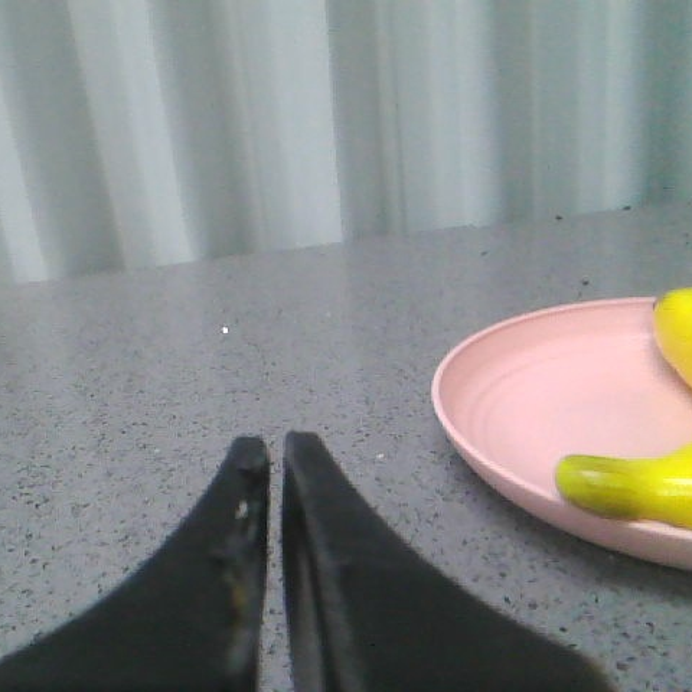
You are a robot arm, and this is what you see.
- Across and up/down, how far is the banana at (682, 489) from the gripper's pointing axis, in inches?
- 4.8 in right and 1.9 in down
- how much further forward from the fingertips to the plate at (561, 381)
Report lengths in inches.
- 8.9 in
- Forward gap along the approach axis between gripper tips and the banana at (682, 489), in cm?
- 7.9 cm
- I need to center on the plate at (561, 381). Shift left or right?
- right
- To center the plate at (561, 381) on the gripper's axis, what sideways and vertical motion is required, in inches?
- 5.9 in right and 3.3 in down
